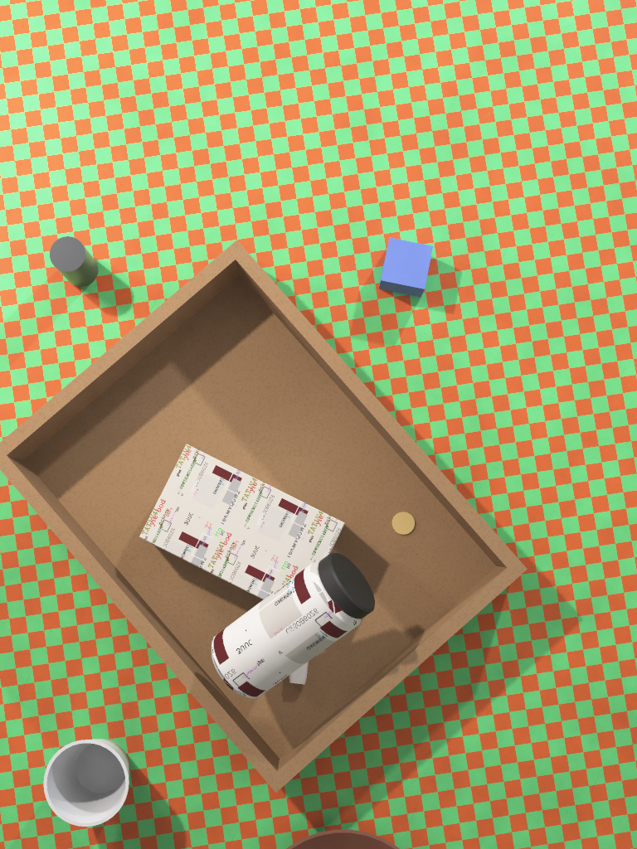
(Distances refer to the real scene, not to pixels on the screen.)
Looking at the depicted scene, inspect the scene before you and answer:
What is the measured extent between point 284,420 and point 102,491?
0.613 ft

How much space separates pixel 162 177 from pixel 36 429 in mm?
285

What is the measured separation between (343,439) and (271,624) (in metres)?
0.220

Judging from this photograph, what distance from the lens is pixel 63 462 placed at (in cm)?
127.5

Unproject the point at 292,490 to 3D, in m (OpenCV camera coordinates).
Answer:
(-0.025, 0.063, 1.273)

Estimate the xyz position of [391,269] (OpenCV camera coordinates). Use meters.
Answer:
(0.069, -0.146, 1.252)

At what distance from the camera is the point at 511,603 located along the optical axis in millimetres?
1267

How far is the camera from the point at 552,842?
1.247m

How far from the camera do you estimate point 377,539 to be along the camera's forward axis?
126.9cm

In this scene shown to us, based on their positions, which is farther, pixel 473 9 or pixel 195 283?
pixel 473 9

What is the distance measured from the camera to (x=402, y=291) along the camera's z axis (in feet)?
4.205

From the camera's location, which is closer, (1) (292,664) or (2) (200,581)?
(1) (292,664)

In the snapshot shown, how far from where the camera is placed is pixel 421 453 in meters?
1.204

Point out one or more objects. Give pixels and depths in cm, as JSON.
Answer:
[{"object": "jar", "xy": [292, 625], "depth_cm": 113.0}, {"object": "box", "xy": [237, 525], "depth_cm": 120.7}]

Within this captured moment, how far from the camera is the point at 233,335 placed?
128.6cm

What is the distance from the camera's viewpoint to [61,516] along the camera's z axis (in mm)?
1215

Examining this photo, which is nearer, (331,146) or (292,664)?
(292,664)

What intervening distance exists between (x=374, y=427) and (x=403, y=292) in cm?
13.4
